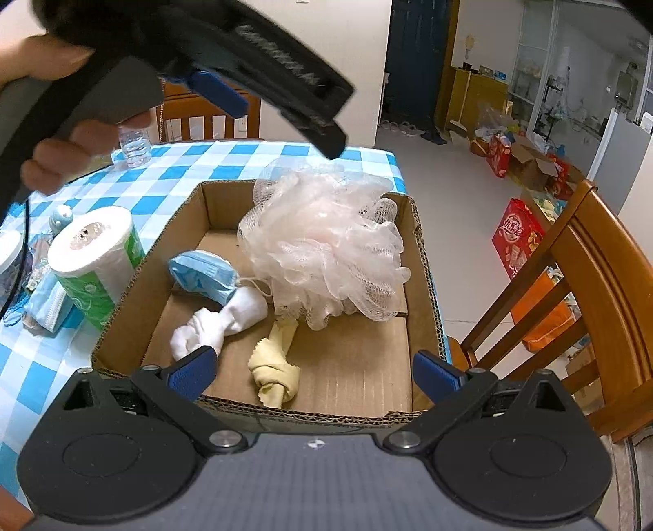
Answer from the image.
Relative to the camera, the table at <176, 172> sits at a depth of 0.523 m.
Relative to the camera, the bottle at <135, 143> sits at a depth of 0.514 m.
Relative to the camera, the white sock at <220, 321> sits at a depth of 0.247 m.
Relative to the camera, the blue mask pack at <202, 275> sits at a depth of 0.261 m.
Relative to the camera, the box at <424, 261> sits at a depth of 0.260 m.
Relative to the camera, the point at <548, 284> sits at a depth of 1.098 m.
